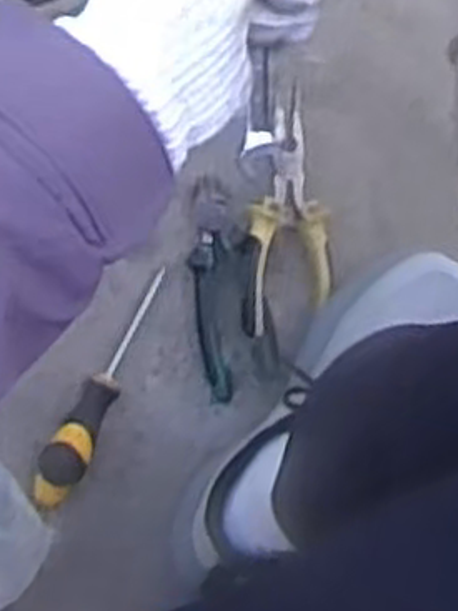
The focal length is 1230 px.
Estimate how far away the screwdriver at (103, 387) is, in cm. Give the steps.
Edge pixels: (165, 275), (31, 490)
Actual size across the line of sight ~ 19.4 cm
Apparent size = sqrt((165 - 31)**2 + (490 - 275)**2) = 253 px
Depth = focal length * actual size / apparent size = 1230 * 19.4 / 253 = 94.3 cm
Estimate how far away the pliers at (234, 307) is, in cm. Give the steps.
Edge pixels: (194, 184), (235, 388)
Actual size across the line of sight ~ 16.2 cm
Apparent size = sqrt((235 - 194)**2 + (388 - 184)**2) = 208 px
Depth = focal length * actual size / apparent size = 1230 * 16.2 / 208 = 95.8 cm
